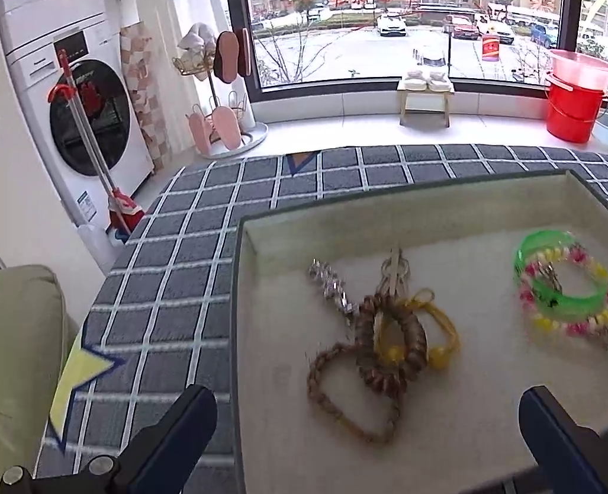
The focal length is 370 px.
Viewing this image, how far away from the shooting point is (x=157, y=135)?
172.3 cm

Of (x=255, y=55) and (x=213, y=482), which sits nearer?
(x=213, y=482)

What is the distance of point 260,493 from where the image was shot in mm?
132

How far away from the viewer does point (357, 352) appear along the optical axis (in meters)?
0.195

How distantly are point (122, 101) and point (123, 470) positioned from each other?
179.4cm

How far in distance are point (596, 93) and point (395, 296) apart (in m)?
1.865

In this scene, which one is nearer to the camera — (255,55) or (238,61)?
(238,61)

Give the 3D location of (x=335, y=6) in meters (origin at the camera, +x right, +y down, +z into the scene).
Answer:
(0.104, -1.258, 1.610)

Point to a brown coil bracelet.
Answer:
(389, 338)

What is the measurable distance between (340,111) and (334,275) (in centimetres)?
184.4

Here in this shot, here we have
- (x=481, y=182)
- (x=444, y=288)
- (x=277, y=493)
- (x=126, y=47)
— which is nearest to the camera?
(x=277, y=493)

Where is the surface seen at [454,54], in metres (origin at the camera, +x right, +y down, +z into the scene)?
(0.756, -1.062, 1.653)

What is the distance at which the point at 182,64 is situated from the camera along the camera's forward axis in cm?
154.7

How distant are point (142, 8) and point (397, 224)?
1.878 metres

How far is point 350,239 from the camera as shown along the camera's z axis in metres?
0.274

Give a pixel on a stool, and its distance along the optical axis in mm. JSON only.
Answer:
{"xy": [425, 87], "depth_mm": 1586}

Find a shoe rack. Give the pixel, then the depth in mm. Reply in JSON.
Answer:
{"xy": [218, 103], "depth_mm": 1710}

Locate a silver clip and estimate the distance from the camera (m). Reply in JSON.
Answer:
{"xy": [329, 284], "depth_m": 0.238}

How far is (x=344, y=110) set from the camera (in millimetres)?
1905

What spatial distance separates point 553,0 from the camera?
4.183 ft

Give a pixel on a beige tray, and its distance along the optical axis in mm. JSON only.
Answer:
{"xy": [269, 352], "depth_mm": 216}

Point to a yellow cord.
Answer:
(441, 327)

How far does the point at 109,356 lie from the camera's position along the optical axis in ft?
0.781
